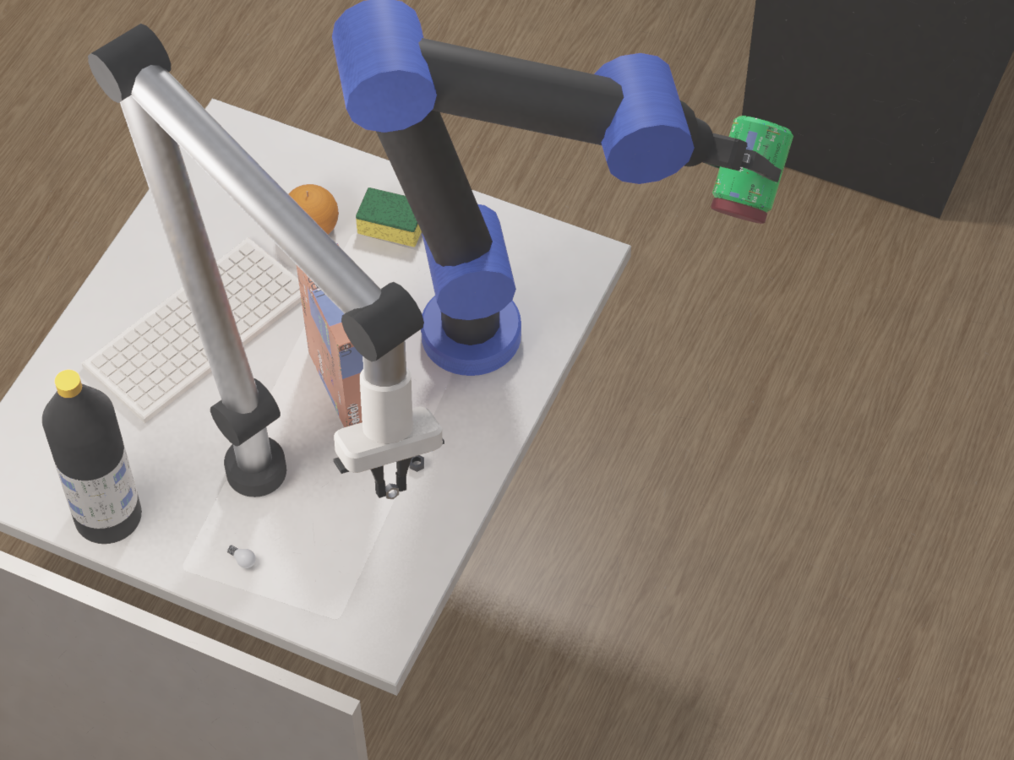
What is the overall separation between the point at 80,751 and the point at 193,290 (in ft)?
2.671

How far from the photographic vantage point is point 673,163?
2.633 metres

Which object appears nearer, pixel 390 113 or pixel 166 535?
pixel 390 113

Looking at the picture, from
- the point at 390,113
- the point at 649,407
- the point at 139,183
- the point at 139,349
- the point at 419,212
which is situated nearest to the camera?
the point at 390,113

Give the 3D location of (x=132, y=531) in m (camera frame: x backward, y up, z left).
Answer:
(-2.890, -0.195, 0.483)

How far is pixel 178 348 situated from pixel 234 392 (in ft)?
0.986

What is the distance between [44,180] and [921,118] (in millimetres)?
1559

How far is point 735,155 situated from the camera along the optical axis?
272.2 centimetres

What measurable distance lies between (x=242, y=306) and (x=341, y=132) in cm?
109.5

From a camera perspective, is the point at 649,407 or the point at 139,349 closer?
the point at 139,349

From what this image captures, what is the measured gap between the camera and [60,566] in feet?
11.808

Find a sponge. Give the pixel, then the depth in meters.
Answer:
(387, 218), 3.128 meters

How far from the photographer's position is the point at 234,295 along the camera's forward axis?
10.132 feet

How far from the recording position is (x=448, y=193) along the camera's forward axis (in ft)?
9.001

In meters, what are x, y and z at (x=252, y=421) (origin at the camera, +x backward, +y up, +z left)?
(-2.796, -0.052, 0.318)

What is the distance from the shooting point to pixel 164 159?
2483mm

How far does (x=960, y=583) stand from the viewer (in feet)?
11.711

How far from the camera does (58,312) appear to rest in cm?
388.3

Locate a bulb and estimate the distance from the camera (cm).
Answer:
(242, 556), 284.4 cm
